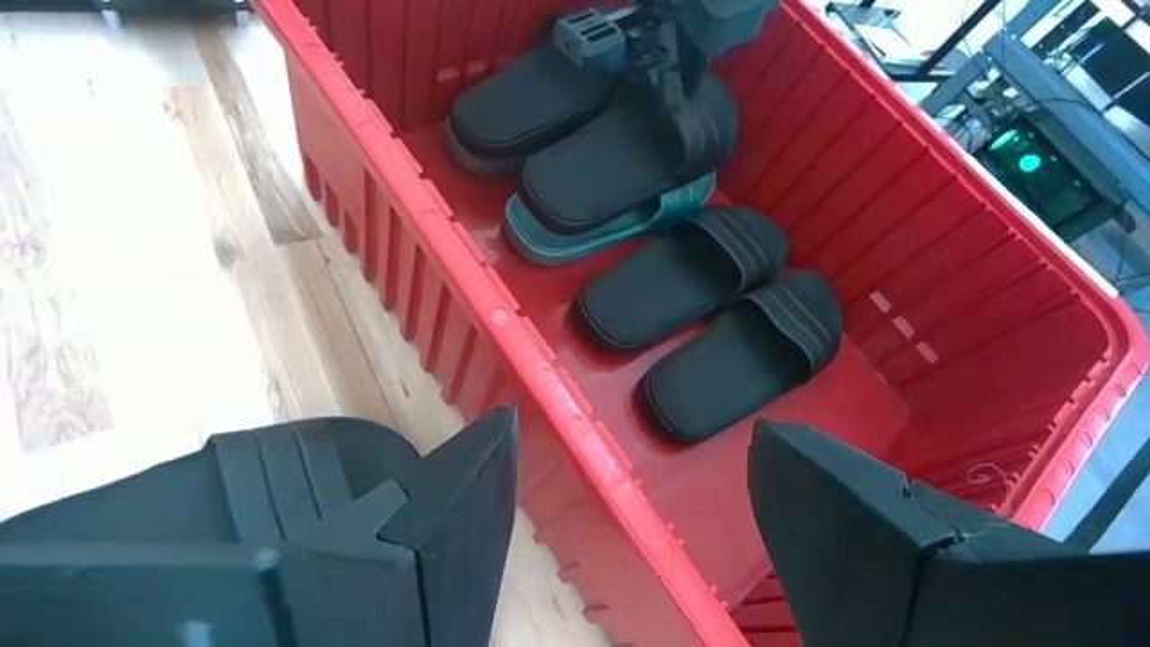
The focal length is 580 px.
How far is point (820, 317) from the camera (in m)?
0.551
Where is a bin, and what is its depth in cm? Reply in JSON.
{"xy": [980, 378], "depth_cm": 51.1}
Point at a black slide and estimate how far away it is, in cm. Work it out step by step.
Location: (716, 257)
Edges: (658, 239), (702, 315)
Size in pixels = √((702 − 658)² + (315 − 239)²) = 88 px
True size ≈ 8.7 cm
Depth = focal length × true size / size in pixels = 580 × 8.7 / 88 = 57.3 cm
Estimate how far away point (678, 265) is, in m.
0.562
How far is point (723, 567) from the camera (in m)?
0.464
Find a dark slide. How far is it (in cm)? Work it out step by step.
Location: (644, 150)
Edges: (523, 197), (732, 98)
Size in pixels = √((732 − 523)² + (197 − 98)²) = 231 px
True size ≈ 21.3 cm
Depth = focal length × true size / size in pixels = 580 × 21.3 / 231 = 53.5 cm
